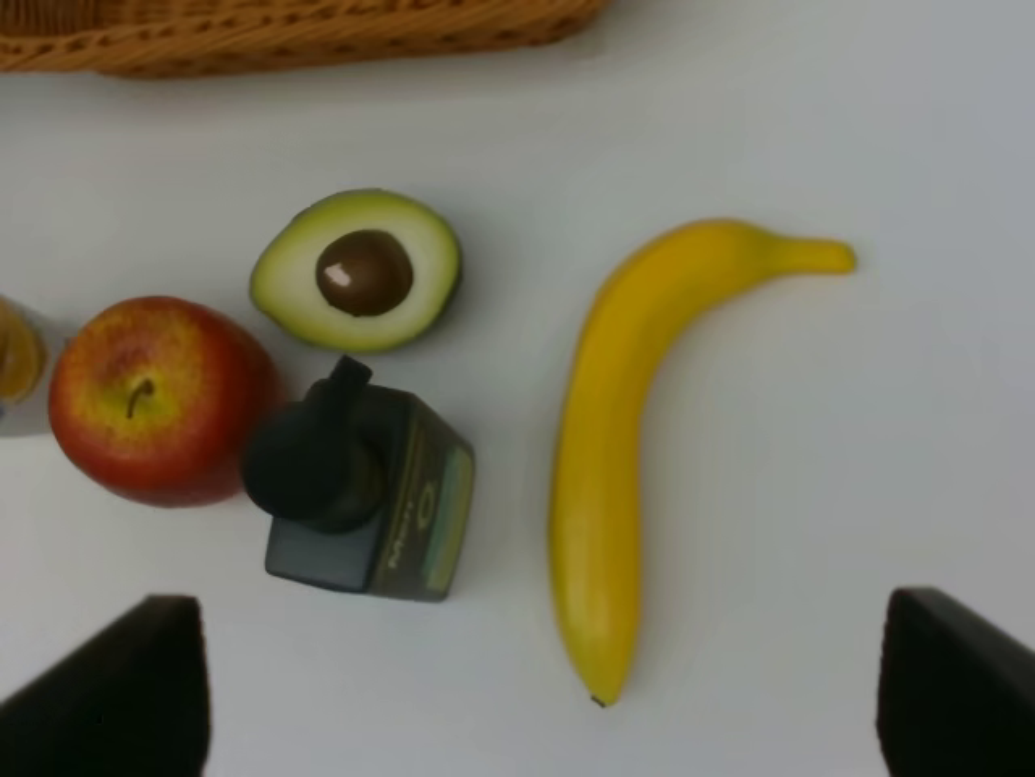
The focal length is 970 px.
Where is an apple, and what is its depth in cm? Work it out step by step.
Position in the image: (164, 387)
Edges: (116, 493), (204, 305)
Apparent span = √((204 − 116)² + (493 − 305)²) = 208 px
Physical span ≈ 7.6 cm
Depth = focal length × physical span / apparent span = 970 × 7.6 / 208 = 35.4 cm
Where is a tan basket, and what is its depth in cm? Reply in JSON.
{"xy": [135, 39], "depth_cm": 39.0}
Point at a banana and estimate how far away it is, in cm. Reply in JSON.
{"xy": [699, 266], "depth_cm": 37.1}
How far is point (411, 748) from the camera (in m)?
0.372
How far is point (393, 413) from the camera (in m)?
0.305
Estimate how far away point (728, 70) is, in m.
0.422
